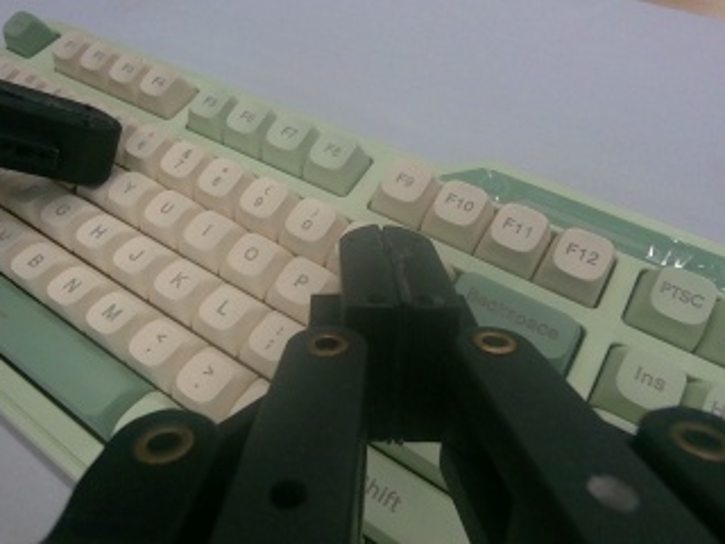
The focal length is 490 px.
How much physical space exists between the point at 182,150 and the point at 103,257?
0.05 m

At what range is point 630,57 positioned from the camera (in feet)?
0.84

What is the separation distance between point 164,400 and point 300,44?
0.22 m

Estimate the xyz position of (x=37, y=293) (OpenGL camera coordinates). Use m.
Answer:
(-0.102, -0.007, -0.151)

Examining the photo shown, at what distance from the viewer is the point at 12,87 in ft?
0.50

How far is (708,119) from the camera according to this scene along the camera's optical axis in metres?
0.23

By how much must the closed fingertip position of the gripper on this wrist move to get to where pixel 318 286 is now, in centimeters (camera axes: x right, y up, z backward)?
(-1.8, 0.2, -3.2)

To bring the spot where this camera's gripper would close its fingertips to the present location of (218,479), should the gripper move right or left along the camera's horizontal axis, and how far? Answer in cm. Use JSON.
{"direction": "left", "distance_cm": 2.1}

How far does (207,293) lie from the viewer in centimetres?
14.6

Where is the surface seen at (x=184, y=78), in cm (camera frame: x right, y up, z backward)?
(-7.4, 8.0, -20.1)

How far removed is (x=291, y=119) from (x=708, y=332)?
0.14 m

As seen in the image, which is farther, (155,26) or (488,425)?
(155,26)

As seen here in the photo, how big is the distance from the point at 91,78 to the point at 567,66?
0.23 metres

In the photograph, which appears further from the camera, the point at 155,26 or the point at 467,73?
the point at 155,26

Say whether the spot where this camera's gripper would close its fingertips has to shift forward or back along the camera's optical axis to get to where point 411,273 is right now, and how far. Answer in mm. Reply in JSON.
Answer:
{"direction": "back", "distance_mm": 25}

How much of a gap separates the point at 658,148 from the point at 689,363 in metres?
0.13

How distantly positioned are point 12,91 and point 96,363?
0.09 meters

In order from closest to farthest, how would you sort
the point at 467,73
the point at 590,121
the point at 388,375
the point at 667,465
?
the point at 667,465 → the point at 388,375 → the point at 590,121 → the point at 467,73

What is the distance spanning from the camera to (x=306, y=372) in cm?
6.6

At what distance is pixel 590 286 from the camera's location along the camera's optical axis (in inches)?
5.37

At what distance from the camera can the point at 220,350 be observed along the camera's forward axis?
0.465 feet

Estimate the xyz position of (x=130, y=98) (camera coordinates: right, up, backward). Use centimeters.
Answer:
(-9.7, 7.2, -20.1)

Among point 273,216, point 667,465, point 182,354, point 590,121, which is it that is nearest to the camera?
point 667,465

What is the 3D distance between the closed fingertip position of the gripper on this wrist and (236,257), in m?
0.06

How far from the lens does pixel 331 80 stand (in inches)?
10.05

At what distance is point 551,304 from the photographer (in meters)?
0.14
